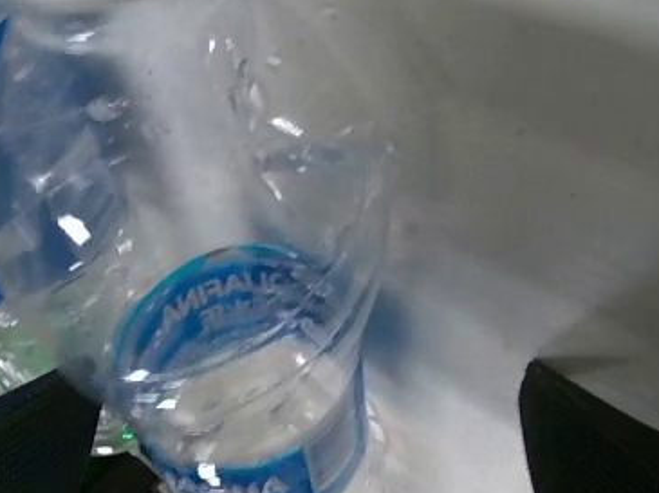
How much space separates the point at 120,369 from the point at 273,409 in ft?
0.10

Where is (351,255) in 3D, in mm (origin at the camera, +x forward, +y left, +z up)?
(141, -4, -2)

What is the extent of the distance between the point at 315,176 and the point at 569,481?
0.07 metres

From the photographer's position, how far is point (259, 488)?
0.15 meters

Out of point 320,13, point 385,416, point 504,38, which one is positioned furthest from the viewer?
point 385,416

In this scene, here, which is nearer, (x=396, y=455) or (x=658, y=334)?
(x=658, y=334)

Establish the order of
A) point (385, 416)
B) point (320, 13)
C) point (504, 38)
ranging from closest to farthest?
point (504, 38), point (320, 13), point (385, 416)

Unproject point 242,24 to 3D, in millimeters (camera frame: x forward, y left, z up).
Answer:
(124, 15, 38)

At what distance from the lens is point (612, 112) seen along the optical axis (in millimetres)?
94

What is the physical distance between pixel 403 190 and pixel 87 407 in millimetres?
76

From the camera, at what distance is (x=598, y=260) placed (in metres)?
0.11

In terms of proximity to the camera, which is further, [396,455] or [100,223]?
[396,455]

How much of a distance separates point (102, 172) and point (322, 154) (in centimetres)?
3.9

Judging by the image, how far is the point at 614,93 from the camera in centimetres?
9.1

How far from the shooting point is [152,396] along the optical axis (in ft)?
0.42

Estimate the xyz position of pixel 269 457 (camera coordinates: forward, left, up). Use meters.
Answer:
(0.144, 0.012, -0.044)

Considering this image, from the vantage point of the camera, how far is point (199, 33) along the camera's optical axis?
0.399 feet

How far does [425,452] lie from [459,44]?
14.7 cm

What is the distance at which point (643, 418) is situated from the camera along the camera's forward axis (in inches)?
5.20

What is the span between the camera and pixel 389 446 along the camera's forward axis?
0.767 feet

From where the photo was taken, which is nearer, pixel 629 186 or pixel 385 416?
pixel 629 186

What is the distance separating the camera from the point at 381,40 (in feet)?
0.37
